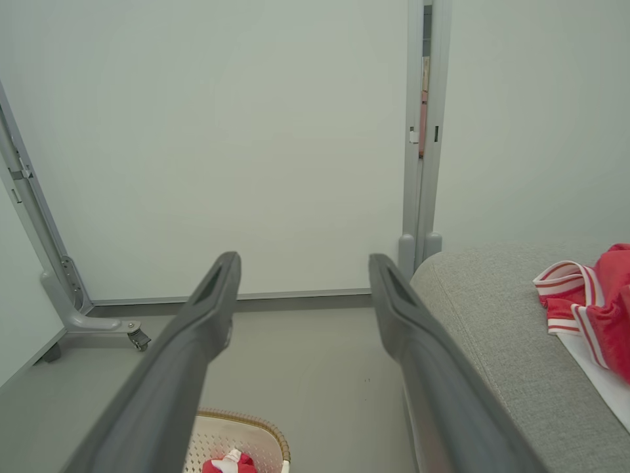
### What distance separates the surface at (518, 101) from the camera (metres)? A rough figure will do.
0.70 m

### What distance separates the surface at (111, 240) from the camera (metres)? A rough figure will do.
0.85 m

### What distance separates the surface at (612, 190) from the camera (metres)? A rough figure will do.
0.77 m

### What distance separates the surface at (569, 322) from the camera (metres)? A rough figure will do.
0.32 m

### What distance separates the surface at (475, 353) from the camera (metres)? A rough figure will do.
0.34 m

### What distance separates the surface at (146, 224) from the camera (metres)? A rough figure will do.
0.83 m

